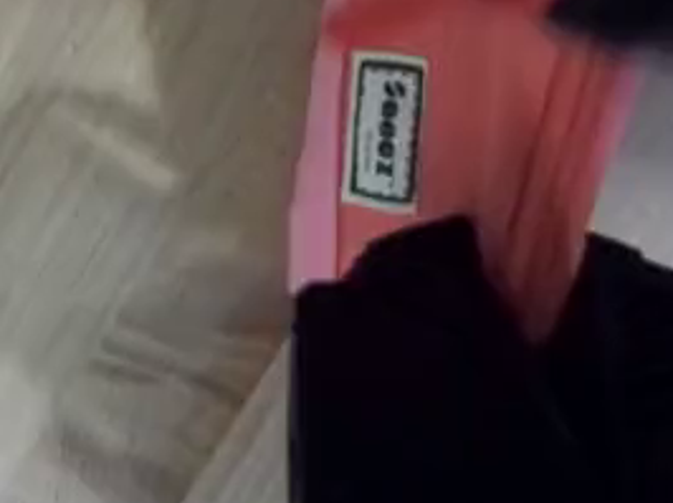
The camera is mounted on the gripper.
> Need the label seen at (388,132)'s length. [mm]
Approx. 34 mm.
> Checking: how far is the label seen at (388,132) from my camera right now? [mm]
Approx. 197 mm.
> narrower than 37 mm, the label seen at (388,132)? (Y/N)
Y.
